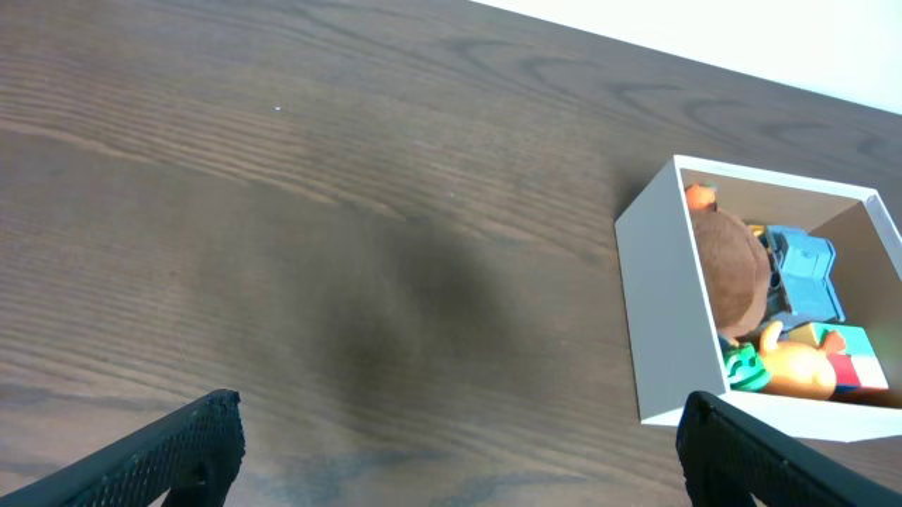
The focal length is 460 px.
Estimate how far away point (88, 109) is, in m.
0.402
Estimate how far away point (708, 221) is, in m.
0.349
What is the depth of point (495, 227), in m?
0.416
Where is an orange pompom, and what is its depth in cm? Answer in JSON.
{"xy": [699, 195], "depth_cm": 37.0}
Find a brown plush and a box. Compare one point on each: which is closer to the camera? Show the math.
Brown plush: pixel (730, 248), depth ≈ 32.8 cm
Box: pixel (837, 210), depth ≈ 39.0 cm
Depths: 32.8 < 39.0
Answer: brown plush
